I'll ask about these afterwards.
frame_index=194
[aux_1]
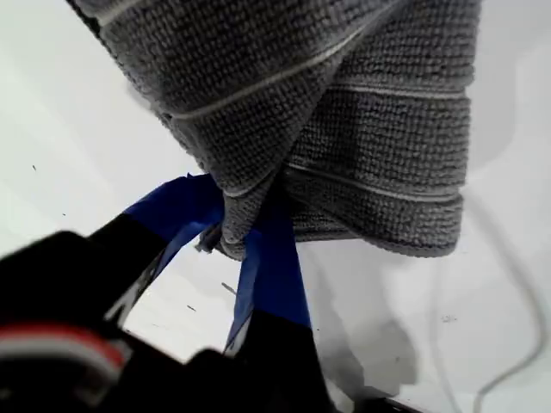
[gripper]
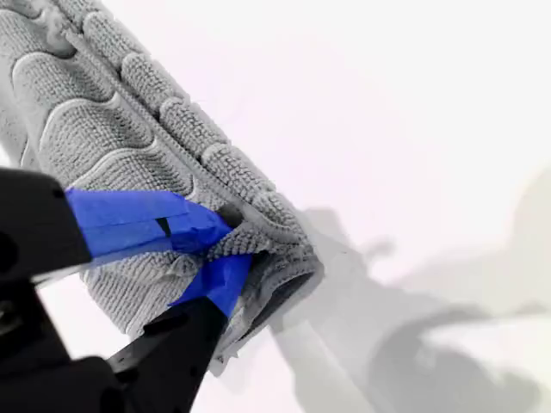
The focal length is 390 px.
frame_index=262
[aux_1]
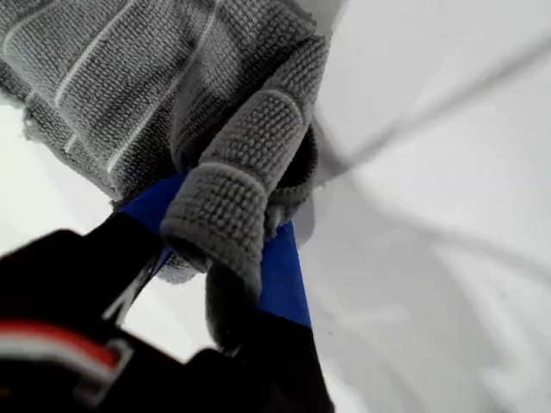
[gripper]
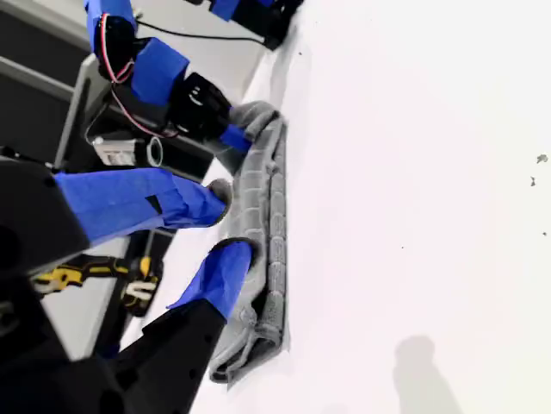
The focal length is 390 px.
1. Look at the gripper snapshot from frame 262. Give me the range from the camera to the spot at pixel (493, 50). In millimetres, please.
187mm
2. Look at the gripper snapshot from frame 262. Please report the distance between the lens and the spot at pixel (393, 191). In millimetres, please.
209mm
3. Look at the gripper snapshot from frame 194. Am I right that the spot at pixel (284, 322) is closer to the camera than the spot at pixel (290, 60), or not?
no
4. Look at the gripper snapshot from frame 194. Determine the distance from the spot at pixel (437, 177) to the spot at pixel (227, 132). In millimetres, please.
79mm
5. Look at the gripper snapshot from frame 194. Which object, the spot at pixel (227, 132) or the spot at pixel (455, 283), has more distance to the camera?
the spot at pixel (227, 132)
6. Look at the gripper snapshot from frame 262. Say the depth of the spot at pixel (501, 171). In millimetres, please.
156mm
